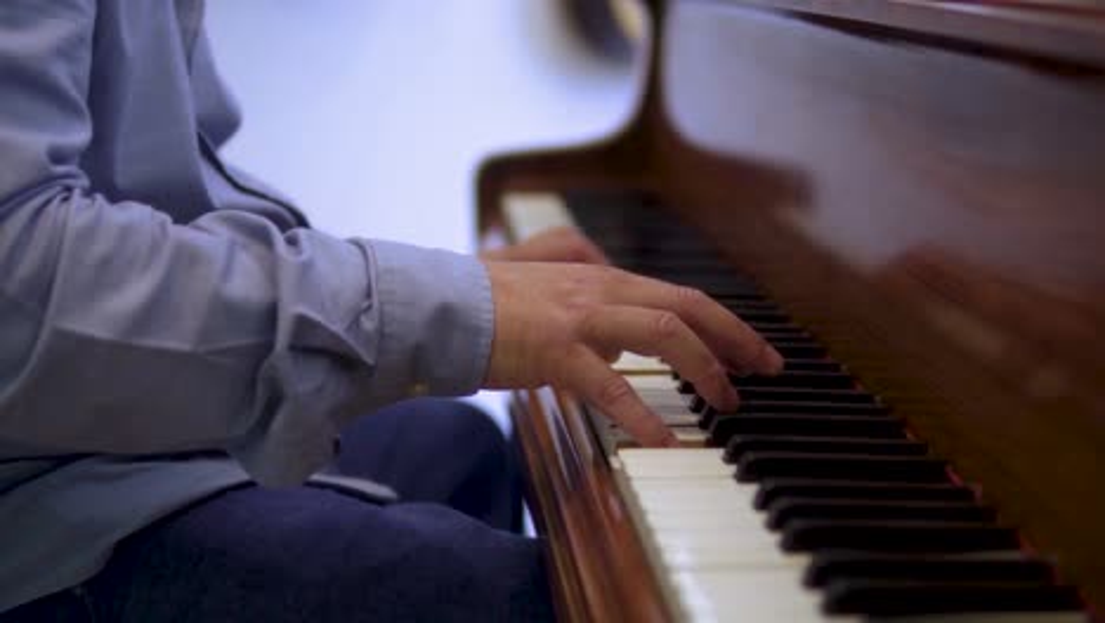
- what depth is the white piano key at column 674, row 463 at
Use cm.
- 85.1 centimetres
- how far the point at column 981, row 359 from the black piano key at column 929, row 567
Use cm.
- 12.8 centimetres
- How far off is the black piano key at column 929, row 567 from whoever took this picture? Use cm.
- 74.3 centimetres
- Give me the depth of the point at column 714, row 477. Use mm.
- 836 millimetres
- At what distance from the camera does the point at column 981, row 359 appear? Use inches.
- 33.0 inches
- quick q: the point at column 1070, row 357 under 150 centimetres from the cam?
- Yes
